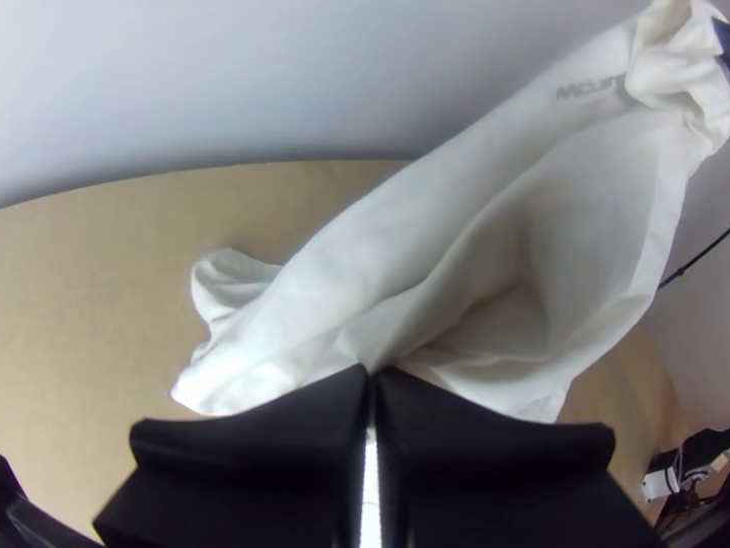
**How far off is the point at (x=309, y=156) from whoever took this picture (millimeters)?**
596

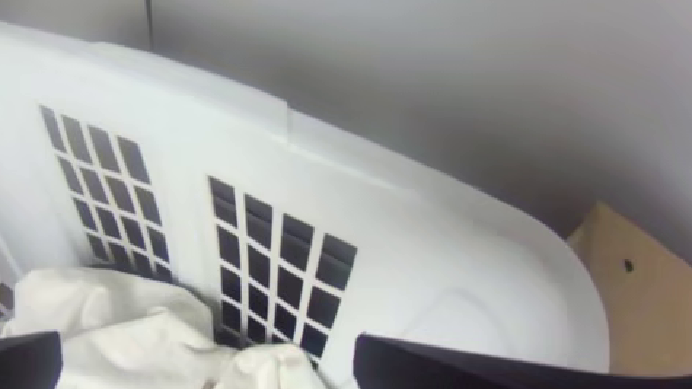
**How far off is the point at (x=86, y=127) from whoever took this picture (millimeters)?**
243

